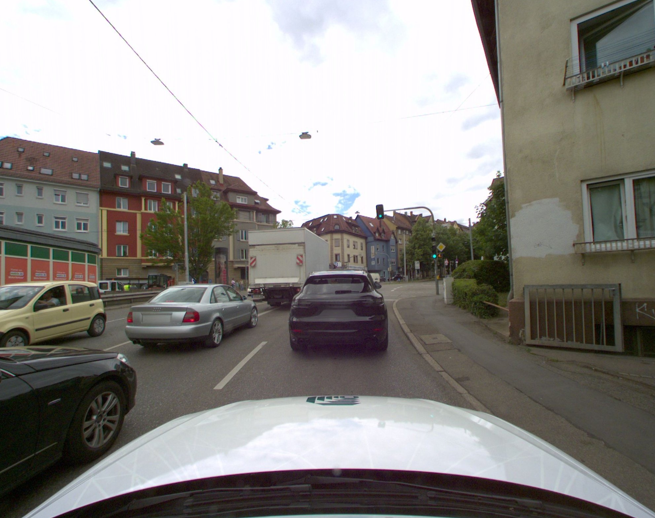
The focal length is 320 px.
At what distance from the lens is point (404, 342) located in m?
6.87

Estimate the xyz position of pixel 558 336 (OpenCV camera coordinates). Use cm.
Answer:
(421, 140, 576)

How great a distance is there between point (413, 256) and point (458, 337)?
5994 cm

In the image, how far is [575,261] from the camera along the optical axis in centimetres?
580

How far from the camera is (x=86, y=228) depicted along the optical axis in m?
42.3

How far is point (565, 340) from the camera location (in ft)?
18.7

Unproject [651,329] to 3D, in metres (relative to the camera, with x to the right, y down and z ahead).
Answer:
(5.32, 1.16, 5.21)

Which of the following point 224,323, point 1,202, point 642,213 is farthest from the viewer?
point 1,202

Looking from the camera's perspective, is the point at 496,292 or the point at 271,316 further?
the point at 271,316

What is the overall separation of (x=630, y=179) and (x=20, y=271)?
2055 centimetres

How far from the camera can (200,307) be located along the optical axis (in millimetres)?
6546

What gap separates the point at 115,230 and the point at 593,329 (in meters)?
51.9

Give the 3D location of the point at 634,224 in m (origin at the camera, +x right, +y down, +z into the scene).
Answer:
(5.27, -0.57, 5.52)

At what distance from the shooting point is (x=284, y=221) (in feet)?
173

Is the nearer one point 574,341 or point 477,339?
point 574,341

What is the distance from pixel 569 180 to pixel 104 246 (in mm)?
50704

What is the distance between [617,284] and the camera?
17.4ft

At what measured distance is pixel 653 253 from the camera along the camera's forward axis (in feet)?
17.2

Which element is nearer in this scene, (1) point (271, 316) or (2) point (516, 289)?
(2) point (516, 289)

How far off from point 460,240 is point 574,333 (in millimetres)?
74226

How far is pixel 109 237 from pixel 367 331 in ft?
160

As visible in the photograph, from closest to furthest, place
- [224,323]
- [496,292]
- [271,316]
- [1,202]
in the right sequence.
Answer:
[224,323], [496,292], [271,316], [1,202]

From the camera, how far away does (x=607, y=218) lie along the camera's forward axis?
18.8ft
